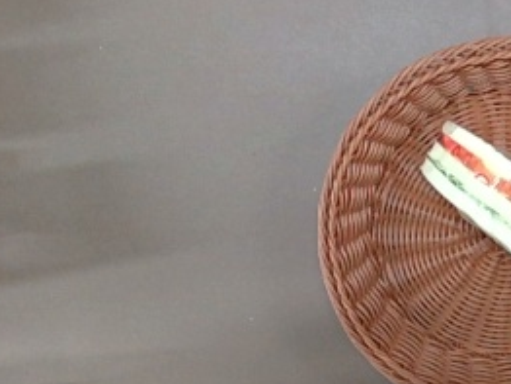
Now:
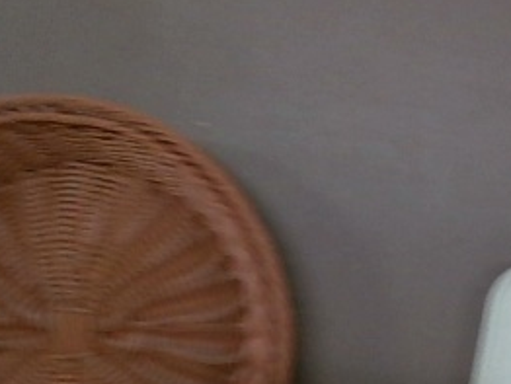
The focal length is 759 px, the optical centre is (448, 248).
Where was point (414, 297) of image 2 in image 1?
out of view
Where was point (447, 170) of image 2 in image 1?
out of view
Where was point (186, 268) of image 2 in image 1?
out of view
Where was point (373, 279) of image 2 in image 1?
out of view
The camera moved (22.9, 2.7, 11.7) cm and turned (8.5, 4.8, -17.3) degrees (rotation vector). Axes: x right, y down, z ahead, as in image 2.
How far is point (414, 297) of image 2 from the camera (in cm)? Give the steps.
Same point in image 1: out of view, so can't triangulate
Depth by eye ~ 50.7 cm
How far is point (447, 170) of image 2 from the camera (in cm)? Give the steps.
Same point in image 1: out of view, so can't triangulate
Depth by eye ~ 50.7 cm
